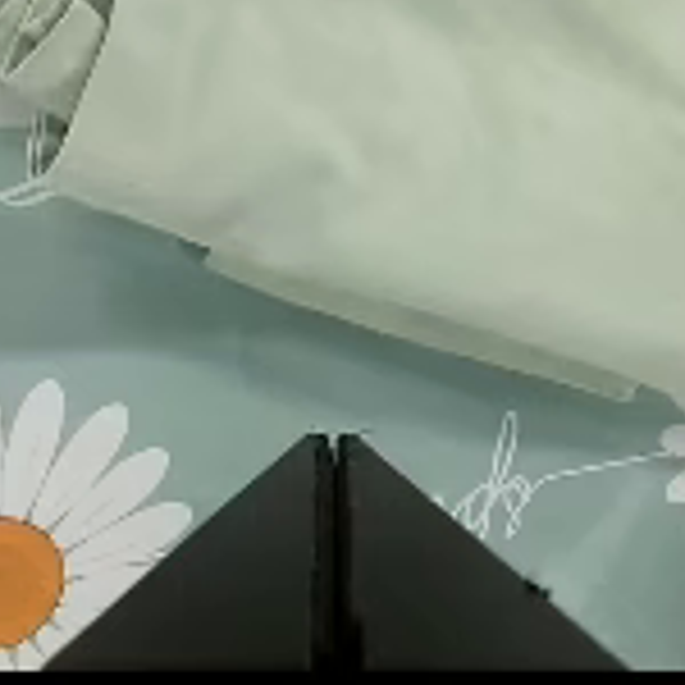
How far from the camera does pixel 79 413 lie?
0.325 metres

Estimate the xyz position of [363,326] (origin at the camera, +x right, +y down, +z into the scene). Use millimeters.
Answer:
(7, -5, 366)

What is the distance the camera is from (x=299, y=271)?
355 millimetres

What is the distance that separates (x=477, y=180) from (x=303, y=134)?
0.067 metres

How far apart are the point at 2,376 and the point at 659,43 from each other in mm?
272

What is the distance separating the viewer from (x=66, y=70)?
1.046 feet

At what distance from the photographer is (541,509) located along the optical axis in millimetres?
399

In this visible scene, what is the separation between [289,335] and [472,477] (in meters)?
0.086

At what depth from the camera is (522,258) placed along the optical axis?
392mm

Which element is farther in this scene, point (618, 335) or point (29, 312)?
point (618, 335)

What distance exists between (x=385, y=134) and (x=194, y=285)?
0.084m

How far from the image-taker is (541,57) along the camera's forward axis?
39.2 centimetres

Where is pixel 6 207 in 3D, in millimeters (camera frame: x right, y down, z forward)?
(-96, -39, 313)

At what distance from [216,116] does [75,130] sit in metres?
0.044

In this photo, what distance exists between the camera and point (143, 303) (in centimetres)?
33.2

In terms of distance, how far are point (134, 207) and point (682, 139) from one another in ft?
0.719

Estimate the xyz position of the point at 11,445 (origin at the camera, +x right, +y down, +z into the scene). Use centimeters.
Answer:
(-9.5, 3.0, 31.7)

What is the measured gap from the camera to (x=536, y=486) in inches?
15.68

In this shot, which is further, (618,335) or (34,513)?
(618,335)

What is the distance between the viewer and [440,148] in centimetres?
37.6
